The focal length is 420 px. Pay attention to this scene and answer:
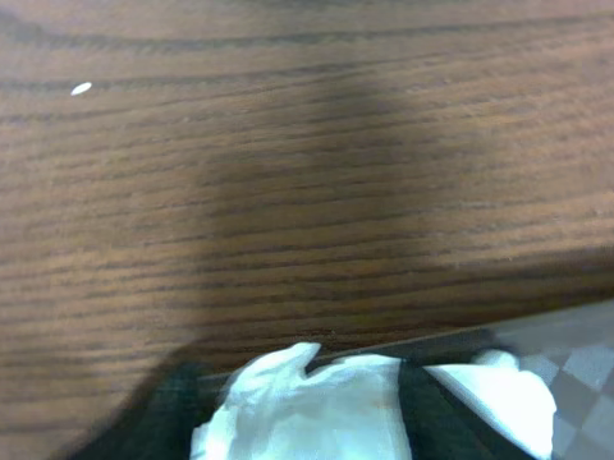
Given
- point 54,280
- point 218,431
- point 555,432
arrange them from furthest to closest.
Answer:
point 54,280 > point 555,432 > point 218,431

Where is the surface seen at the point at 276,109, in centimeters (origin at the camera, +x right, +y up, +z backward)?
(-1.1, 4.3, -14.6)

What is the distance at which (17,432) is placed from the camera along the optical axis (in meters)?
0.135

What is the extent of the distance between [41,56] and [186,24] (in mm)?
58

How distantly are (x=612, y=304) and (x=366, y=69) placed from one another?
10.8 centimetres

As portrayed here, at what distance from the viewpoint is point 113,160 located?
14.8 centimetres

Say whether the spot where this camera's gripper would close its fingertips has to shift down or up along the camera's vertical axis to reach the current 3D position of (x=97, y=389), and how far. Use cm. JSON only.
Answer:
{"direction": "down", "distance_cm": 1.9}

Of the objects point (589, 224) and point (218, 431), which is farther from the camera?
point (589, 224)

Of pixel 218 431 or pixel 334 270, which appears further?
pixel 334 270

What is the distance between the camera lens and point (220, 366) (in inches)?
5.28

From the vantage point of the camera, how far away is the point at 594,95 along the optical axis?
0.455 ft

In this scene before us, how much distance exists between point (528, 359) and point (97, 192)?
0.153 metres

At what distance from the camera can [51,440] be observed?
134mm

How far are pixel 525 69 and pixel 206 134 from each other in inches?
4.41

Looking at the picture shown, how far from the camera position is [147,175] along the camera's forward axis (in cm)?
14.6

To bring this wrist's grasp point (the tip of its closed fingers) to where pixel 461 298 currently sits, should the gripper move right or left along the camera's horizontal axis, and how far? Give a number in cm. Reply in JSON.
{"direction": "right", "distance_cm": 5.1}

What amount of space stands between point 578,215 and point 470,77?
0.189 ft

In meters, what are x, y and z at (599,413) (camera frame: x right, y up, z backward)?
(0.086, -0.054, -0.122)

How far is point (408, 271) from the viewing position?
13.4 centimetres

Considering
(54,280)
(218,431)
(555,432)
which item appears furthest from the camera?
(54,280)

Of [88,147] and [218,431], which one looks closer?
[218,431]

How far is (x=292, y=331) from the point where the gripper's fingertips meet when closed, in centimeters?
3.9

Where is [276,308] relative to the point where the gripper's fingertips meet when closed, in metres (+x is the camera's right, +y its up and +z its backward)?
(-0.007, 0.008, -0.041)

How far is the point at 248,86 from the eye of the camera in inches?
5.85

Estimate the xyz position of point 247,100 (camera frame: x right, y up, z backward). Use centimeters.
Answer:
(-2.1, 4.6, -14.8)

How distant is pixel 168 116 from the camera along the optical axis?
0.490ft

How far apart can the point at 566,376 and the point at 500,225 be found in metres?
0.049
